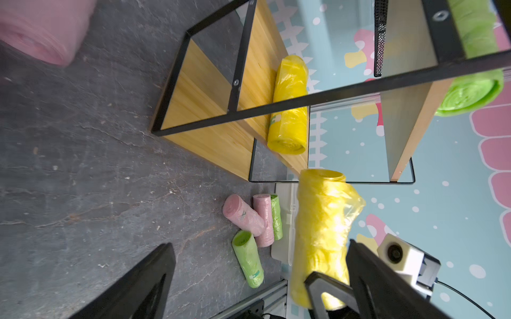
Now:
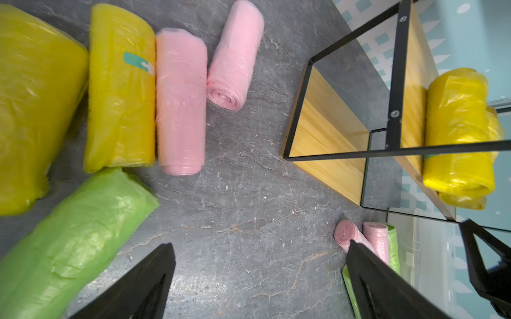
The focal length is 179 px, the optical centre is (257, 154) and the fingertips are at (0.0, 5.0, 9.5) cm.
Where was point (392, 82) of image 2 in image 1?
[238, 56]
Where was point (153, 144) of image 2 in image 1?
out of view
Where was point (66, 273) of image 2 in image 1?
out of view
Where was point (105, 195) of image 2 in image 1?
out of view
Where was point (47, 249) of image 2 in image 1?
out of view
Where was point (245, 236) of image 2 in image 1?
[95, 226]
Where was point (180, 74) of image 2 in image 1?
out of view
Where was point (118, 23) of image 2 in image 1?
out of view
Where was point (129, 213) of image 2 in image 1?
out of view
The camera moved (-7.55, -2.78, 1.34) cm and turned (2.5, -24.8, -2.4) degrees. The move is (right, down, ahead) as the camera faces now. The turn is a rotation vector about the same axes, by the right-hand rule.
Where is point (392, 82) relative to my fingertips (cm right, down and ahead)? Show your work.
In image 1: (238, 56)
Lens distortion: small
Corrected for the turn = (238, 56) rotated by (-2.5, 24.8, 2.4) degrees = (321, 62)
Parallax in x = 321 - 392 = -71 px
Pixels from centre = 321 - 257 = 64 px
Depth = (focal length · move right - pixels from centre · move ahead) / parallax = (179 · (-7.55) - 64 · 1.34) / (-71) = (-1351.45 - 85.76) / (-71) = -1437.21 / (-71) = 20.2 cm
Right of the camera ≈ 15.2 cm
Down from the camera ≈ -7.7 cm
Offset = (right, down, depth) - fingertips = (15.2, -7.7, 20.2) - (0.0, 5.0, 9.5) = (15.2, -12.7, 10.7) cm
Between the fingers? no
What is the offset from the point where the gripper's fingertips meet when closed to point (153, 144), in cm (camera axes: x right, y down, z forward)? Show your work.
In image 1: out of view, so can't triangulate
Estimated depth ≈ 17.6 cm
Right of the camera = (x - centre x) · depth / focal length = (153 - 257) · 17.6 / 179 = -10.2 cm
Down from the camera = (y - centre y) · depth / focal length = (144 - 154) · 17.6 / 179 = -1.0 cm
Offset = (right, down, depth) - fingertips = (-10.2, -1.0, 17.6) - (0.0, 5.0, 9.5) = (-10.2, -6.0, 8.1) cm
Between the fingers? no
